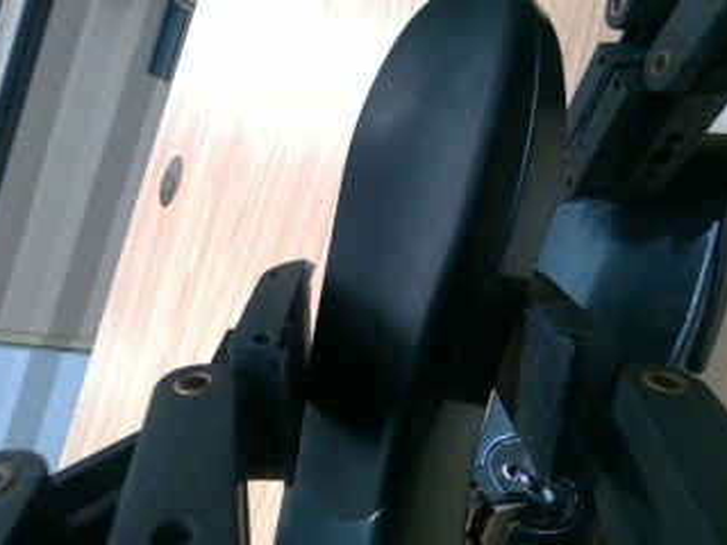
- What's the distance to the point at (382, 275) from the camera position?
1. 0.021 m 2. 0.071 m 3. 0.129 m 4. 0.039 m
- 2
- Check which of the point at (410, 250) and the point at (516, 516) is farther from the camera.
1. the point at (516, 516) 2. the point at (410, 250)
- 1
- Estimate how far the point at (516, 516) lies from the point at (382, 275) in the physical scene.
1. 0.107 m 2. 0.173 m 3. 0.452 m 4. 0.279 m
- 1
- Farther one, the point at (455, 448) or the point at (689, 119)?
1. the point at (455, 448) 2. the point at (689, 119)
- 2
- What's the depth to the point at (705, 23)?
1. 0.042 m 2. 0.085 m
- 2
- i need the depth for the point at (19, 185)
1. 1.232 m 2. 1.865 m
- 1
